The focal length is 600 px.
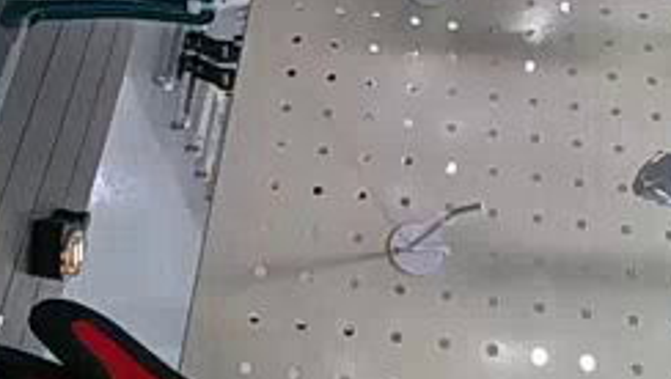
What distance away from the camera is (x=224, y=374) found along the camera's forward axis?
13.95 inches

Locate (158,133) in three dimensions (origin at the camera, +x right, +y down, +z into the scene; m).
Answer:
(-0.569, -0.181, 1.856)

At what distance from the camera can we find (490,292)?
15.18 inches

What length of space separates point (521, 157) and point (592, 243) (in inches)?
2.76

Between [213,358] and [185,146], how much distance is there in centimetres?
183.0

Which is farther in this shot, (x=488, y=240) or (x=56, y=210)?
(x=56, y=210)

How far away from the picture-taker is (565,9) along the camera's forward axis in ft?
1.517

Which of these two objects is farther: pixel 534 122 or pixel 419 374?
pixel 534 122

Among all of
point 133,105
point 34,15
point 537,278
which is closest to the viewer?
point 34,15

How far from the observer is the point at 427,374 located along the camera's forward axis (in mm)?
366

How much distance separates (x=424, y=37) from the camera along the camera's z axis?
0.444 m

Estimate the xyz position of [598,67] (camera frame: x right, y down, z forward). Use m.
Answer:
(0.191, -0.091, 0.447)

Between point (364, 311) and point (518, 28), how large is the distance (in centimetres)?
24.3

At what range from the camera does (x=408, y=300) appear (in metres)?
0.379

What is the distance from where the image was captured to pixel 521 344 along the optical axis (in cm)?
37.7

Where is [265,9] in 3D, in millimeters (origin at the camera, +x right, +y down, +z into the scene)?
(-54, -137, 442)

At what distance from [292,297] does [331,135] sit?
0.373 ft

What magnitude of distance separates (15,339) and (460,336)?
0.573 m

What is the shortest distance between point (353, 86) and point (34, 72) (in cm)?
43.7

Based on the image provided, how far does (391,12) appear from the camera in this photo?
44.9 centimetres

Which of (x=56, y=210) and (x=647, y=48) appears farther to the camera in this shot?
(x=56, y=210)

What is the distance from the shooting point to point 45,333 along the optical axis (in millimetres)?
258

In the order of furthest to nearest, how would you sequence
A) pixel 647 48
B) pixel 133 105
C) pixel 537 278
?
pixel 133 105 → pixel 647 48 → pixel 537 278
